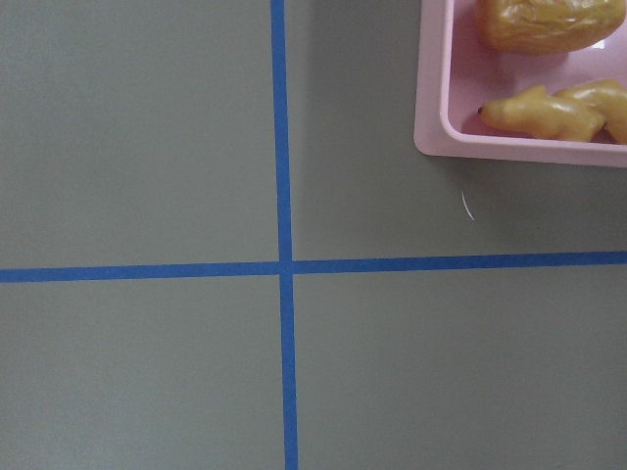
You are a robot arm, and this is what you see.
Prompt: how far is it the surface at <218, 301> to the potato at <544, 23>
Response: I'd say 29.3 cm.

Prompt: Depth comparison between the surface at <578, 201> and the potato at <544, 23>: which is farther?
Response: The surface at <578, 201> is the farther one.

Prompt: How far does the camera sit from the surface at <320, 390>?
Response: Estimated at 34.7 cm.

Prompt: Let me know the depth of the surface at <459, 53>.
Response: Approximately 33.6 cm.

Prompt: is the surface at <89, 363> further away than 14 cm from cam
(Y/N)
Response: Y

Prompt: depth from camera for the surface at <174, 16>
Response: I'd say 33.6 cm.

Prompt: How far back from the lens is the surface at <409, 332>?
Response: It's about 34.6 cm away.

